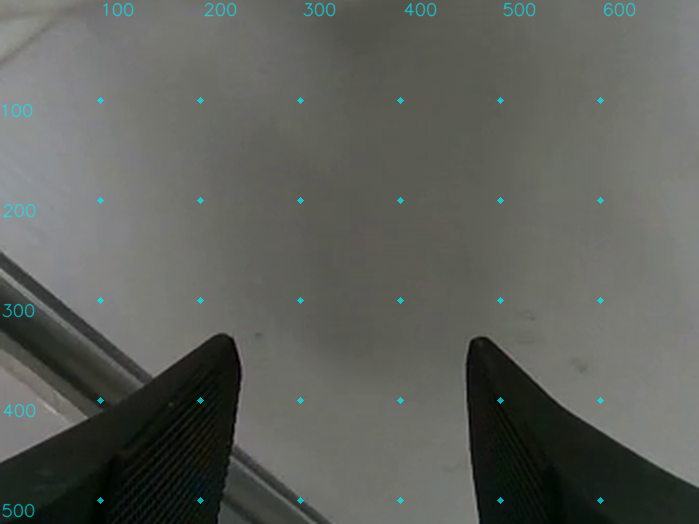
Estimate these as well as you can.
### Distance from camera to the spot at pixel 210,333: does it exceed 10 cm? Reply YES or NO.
YES.

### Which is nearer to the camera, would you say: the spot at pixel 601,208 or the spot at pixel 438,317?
The spot at pixel 601,208.

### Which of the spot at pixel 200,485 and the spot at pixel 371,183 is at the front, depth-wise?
The spot at pixel 200,485.

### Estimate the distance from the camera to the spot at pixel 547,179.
About 15.8 cm.

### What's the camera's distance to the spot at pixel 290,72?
About 15.6 cm.

